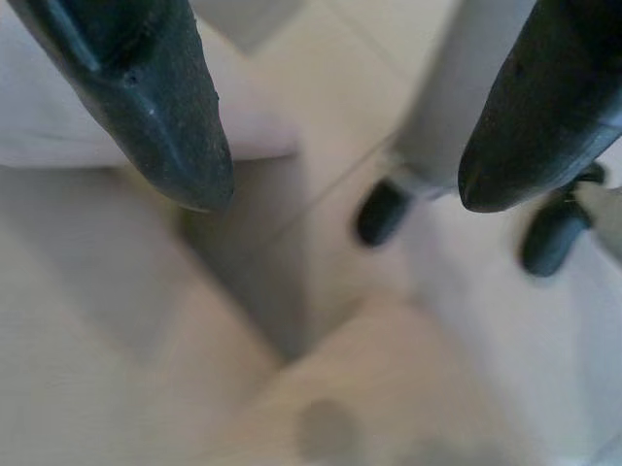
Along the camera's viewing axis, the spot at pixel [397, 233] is 642 mm out.
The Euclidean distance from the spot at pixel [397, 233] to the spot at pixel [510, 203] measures 557 mm.
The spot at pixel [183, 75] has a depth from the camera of 66 mm.
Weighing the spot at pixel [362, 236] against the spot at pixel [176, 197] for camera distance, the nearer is the spot at pixel [176, 197].
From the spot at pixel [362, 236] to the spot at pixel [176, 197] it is 579 mm.
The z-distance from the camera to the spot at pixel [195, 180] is 81 mm.
